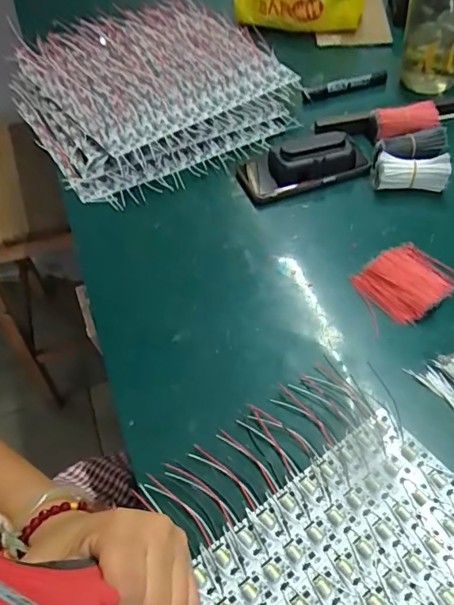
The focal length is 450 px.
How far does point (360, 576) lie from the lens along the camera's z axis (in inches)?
11.61

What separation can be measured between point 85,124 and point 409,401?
0.526 metres

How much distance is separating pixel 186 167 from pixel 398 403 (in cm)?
43.5

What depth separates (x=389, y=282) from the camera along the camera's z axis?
489 mm

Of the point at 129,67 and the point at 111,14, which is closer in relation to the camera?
the point at 129,67

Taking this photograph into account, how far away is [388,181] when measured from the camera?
0.593m

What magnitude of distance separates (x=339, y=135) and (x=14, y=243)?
62.6 centimetres

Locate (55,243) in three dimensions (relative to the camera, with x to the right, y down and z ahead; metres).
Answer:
(-0.293, -0.080, 0.957)

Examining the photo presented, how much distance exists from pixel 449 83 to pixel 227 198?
0.404 metres

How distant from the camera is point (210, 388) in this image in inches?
17.42

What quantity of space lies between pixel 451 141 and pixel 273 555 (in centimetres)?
56.6

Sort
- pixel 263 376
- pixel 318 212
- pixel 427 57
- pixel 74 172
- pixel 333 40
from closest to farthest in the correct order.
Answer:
1. pixel 263 376
2. pixel 318 212
3. pixel 74 172
4. pixel 427 57
5. pixel 333 40

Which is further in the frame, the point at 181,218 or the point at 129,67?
the point at 129,67

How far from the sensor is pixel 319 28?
853 mm

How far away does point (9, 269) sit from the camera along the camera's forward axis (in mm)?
1488

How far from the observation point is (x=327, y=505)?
0.340 meters

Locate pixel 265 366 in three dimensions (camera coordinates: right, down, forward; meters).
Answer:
(0.042, 0.068, 0.454)

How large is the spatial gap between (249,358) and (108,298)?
17.1cm

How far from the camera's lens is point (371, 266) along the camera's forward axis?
19.95 inches

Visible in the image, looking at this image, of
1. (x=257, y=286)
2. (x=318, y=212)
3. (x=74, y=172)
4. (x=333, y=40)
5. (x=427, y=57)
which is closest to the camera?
(x=257, y=286)

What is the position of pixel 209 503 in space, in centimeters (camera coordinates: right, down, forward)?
(-1.5, 17.0, 35.8)

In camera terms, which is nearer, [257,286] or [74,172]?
[257,286]

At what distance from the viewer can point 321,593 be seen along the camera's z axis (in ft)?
0.961
